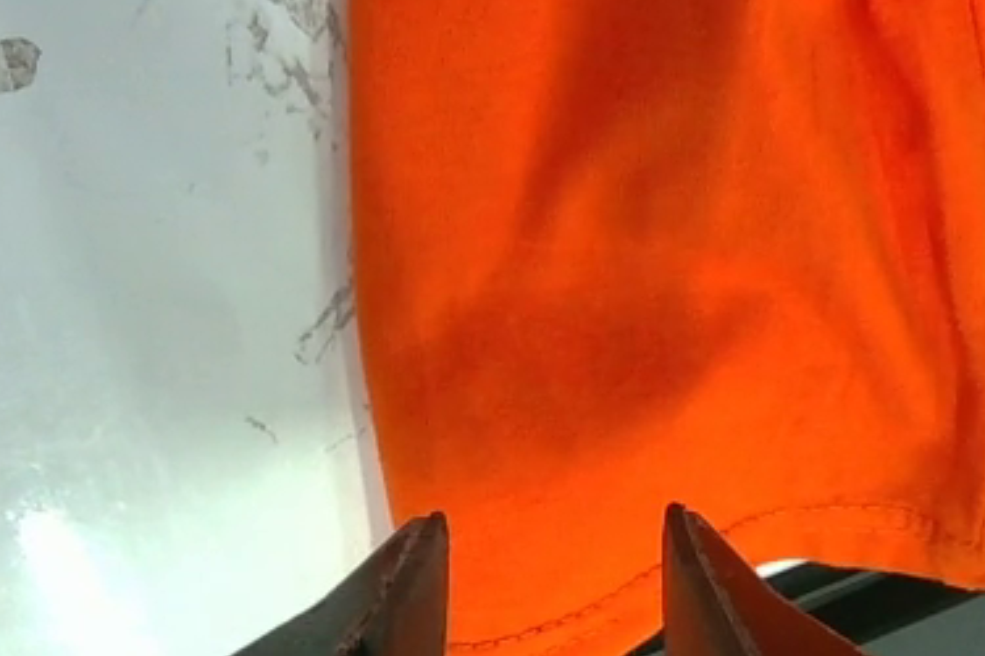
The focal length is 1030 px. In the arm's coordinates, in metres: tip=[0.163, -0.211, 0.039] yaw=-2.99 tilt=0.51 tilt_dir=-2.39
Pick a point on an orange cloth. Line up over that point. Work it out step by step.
Orange cloth: pixel (784, 101)
Going straight down, the gripper lands at: (495, 456)
Gap right in the image ≈ 0.042 m
Gap up in the image ≈ 0.054 m
Image right, in the arm's axes = (cos(yaw), sin(yaw)) = (cos(-2.99), sin(-2.99)) = (-0.989, -0.151)
Image up, in the arm's axes = (-sin(yaw), cos(yaw)) = (0.151, -0.989)
Move = gap right × image right + gap up × image up = 0.042 × (-0.989, -0.151) + 0.054 × (0.151, -0.989) = (-0.033, -0.060) m
New position = tip + move = (0.163, -0.211) + (-0.033, -0.060) = (0.130, -0.271) m
Distance to move = √((-0.033)² + (-0.060)²) = 0.068 m
Already lined up (within 0.02 m)? 0.068 ≥ 0.02, so no
